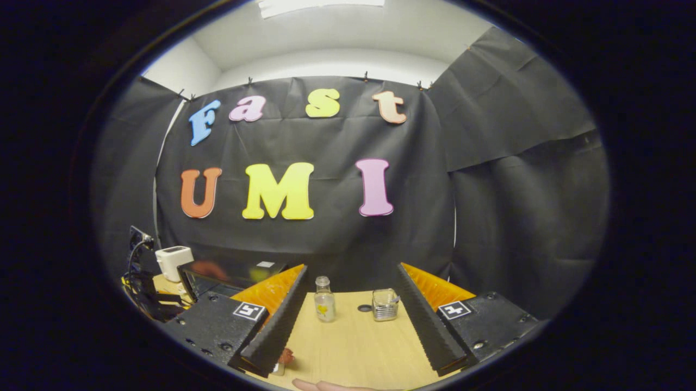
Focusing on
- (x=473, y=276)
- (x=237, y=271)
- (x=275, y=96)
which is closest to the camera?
(x=237, y=271)

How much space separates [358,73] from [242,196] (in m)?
1.241

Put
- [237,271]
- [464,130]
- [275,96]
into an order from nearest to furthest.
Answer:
1. [237,271]
2. [464,130]
3. [275,96]

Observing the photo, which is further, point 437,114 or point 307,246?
point 437,114

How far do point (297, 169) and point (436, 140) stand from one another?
0.792 meters

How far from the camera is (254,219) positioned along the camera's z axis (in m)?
0.756

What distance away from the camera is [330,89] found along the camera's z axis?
0.905 m

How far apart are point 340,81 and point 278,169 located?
80.0cm

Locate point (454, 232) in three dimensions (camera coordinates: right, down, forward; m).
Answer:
(0.562, 0.202, 0.788)

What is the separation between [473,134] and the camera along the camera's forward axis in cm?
62.6

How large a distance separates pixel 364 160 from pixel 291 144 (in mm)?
388

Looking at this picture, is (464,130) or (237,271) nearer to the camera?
(237,271)

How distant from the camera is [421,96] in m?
0.945

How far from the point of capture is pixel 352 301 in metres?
0.586

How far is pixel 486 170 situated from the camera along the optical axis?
1.897ft

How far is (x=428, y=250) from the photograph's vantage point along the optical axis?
2.585ft

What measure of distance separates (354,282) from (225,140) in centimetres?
112.2

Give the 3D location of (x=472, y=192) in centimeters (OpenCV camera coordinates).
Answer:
(58.1, -3.6, 66.8)

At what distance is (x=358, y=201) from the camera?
81.4cm

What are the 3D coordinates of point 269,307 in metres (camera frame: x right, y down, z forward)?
(-0.047, 0.072, 0.075)

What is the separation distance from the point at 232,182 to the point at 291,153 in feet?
1.169

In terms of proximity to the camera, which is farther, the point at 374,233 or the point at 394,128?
the point at 394,128

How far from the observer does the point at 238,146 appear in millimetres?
791
